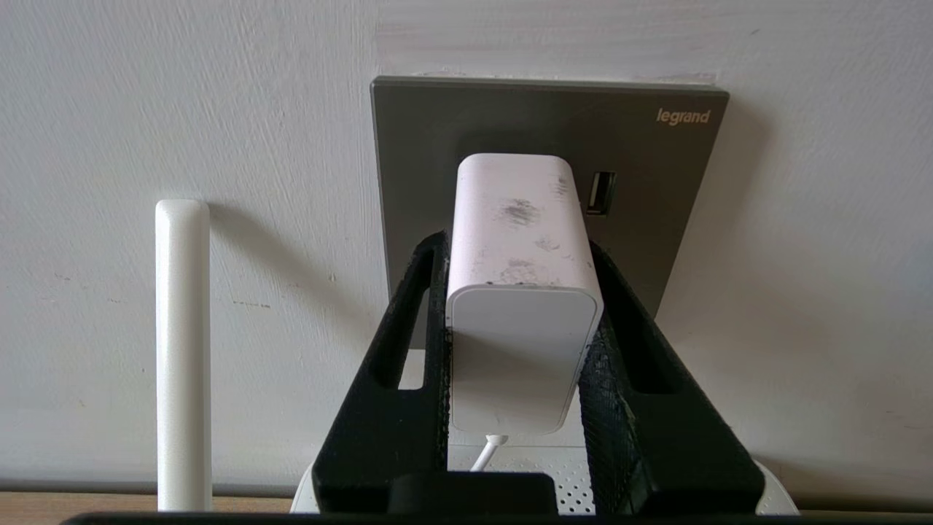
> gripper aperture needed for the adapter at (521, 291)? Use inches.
1.2 in
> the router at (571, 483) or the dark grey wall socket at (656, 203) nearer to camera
The dark grey wall socket
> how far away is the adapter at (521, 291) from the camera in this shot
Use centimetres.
9.0 cm
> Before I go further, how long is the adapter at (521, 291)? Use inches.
2.8 in
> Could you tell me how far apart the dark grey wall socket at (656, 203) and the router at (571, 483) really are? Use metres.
0.130 m
